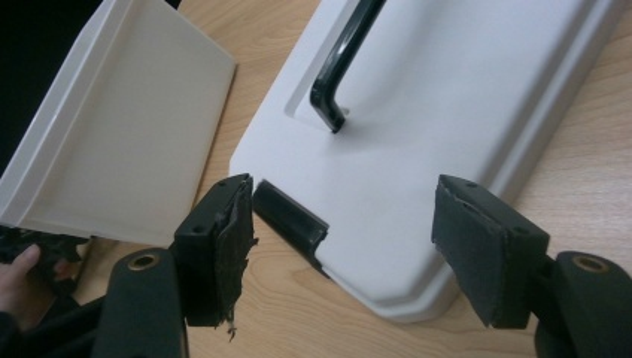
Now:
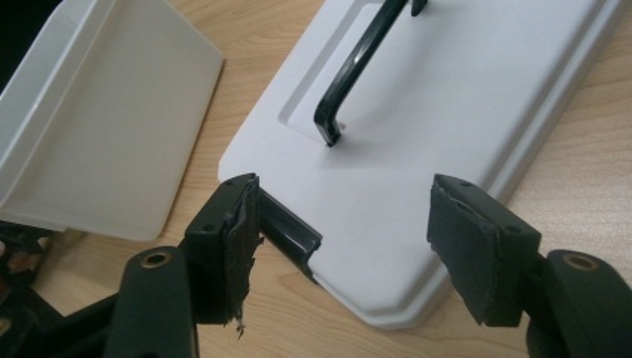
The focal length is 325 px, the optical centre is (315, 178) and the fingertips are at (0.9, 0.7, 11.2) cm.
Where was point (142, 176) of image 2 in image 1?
[159, 181]
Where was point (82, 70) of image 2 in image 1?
[97, 81]
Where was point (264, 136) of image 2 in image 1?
[272, 130]
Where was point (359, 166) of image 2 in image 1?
[364, 150]
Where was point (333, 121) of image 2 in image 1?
[332, 104]
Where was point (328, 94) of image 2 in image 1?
[322, 73]
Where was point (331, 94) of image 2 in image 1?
[325, 73]
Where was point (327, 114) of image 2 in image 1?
[322, 94]
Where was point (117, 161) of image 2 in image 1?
[134, 168]
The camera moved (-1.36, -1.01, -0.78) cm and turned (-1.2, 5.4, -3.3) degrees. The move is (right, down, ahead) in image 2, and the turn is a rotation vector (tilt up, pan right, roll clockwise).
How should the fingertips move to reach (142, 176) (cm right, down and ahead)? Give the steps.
Same point in image 1: (159, 181)
Lens distortion: small
Corrected for the turn = (159, 181) rotated by (1.2, -5.4, 3.3) degrees = (120, 164)
Disparity in x = 120 − 142 = -22 px
Pixels from centre = 120 − 315 = -195 px
Depth = (focal length × move right − pixels from centre × move ahead) ÷ disparity = (325 × (-1.36) − (-195) × (-0.78)) ÷ (-22) = (-442 − 152.1) ÷ (-22) = -594.1 ÷ (-22) = 27.0 cm
Right of the camera = (x − centre x) × depth ÷ focal length = (142 − 315) × 27.0 ÷ 325 = -14.4 cm
Down from the camera = (y − centre y) × depth ÷ focal length = (176 − 178) × 27.0 ÷ 325 = -0.2 cm
Offset = (right, down, depth) − fingertips = (-14.4, -0.2, 27.0) − (0.9, 0.7, 11.2) = (-15.3, -0.9, 15.8) cm
Between the fingers? no
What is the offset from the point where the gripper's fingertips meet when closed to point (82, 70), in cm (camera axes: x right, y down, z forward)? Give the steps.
Same point in image 1: (97, 81)
Lens distortion: small
Corrected for the turn = (97, 81) rotated by (1.2, -5.4, 3.3) degrees = (54, 52)
Disparity in x = 54 − 82 = -28 px
Pixels from centre = 54 − 315 = -261 px
Depth = (focal length × move right − pixels from centre × move ahead) ÷ disparity = (325 × (-1.36) − (-261) × (-0.78)) ÷ (-28) = (-442 − 203.58) ÷ (-28) = -645.58 ÷ (-28) = 23.1 cm
Right of the camera = (x − centre x) × depth ÷ focal length = (82 − 315) × 23.1 ÷ 325 = -16.6 cm
Down from the camera = (y − centre y) × depth ÷ focal length = (70 − 178) × 23.1 ÷ 325 = -7.7 cm
Offset = (right, down, depth) − fingertips = (-16.6, -7.7, 23.1) − (0.9, 0.7, 11.2) = (-17.5, -8.4, 11.9) cm
Between the fingers? no
